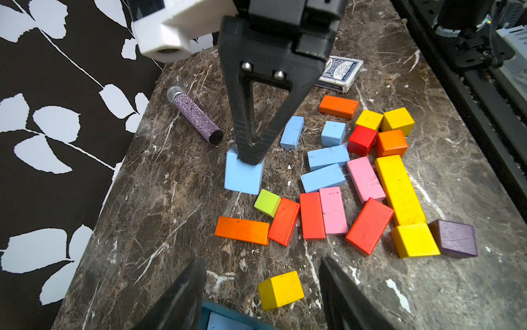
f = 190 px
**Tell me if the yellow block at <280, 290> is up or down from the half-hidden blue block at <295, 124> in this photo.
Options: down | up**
down

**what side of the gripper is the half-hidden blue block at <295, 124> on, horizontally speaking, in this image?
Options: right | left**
right

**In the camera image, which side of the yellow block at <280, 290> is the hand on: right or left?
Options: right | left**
left

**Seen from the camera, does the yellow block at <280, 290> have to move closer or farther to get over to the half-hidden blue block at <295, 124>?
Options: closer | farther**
farther

